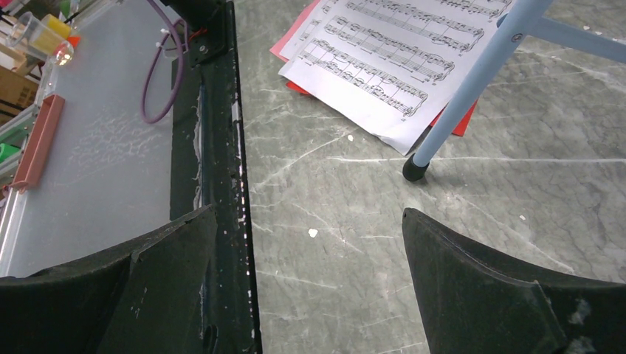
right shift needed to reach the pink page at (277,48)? no
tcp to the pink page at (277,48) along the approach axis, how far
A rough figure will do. 34 cm
